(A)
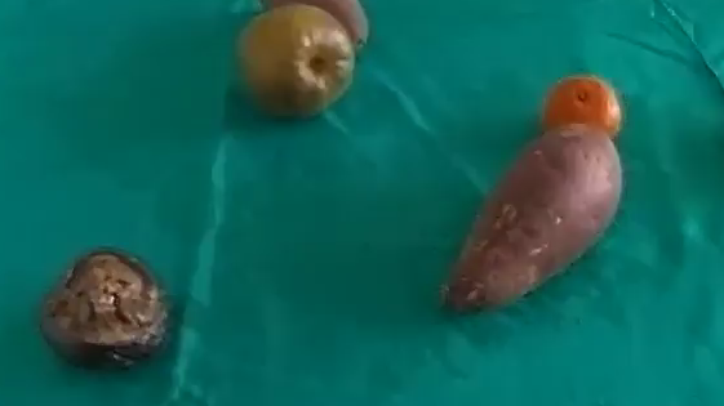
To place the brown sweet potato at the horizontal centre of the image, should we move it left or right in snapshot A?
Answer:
left
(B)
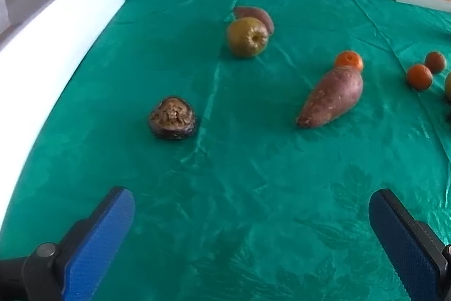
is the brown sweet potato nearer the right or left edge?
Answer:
right
